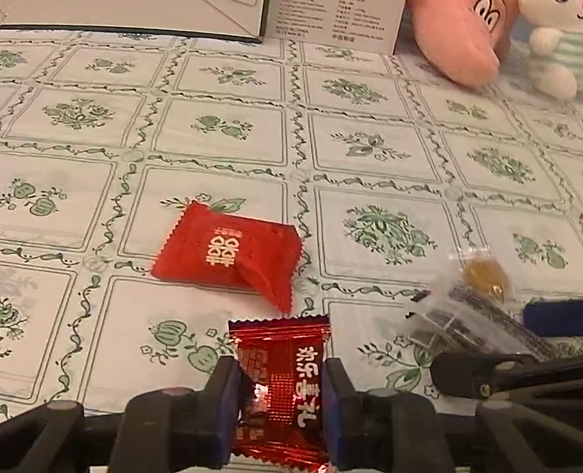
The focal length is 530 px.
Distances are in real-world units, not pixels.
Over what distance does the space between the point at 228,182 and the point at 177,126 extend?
66mm

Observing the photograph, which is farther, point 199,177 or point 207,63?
point 207,63

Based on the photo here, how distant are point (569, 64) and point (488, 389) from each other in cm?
43.8

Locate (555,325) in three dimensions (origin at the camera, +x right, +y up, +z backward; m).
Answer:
(0.120, -0.040, -0.216)

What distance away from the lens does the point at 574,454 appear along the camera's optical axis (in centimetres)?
7.5

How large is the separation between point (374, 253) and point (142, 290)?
12.2 cm

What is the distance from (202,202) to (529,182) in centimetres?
23.5

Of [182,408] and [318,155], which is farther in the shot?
[318,155]

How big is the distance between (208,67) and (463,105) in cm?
22.2

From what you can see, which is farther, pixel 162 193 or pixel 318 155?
pixel 318 155

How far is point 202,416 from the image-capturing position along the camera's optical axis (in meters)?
0.097

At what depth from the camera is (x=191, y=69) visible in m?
0.407

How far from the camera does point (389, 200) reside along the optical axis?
31.3 centimetres

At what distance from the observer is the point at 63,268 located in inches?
9.22

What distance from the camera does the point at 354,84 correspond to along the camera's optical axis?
435 millimetres

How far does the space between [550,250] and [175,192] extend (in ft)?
0.758

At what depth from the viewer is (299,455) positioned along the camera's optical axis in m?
0.135

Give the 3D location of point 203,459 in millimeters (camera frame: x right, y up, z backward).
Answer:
(-17, -42, -92)

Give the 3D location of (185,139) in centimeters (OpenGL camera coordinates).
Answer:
(-6.7, 6.1, -32.4)

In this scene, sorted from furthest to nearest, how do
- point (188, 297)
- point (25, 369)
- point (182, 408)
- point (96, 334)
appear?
point (188, 297) > point (96, 334) > point (25, 369) > point (182, 408)

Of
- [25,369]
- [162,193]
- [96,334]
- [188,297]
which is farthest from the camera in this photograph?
[162,193]

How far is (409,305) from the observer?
25.3cm

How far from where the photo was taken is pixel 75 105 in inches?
13.31
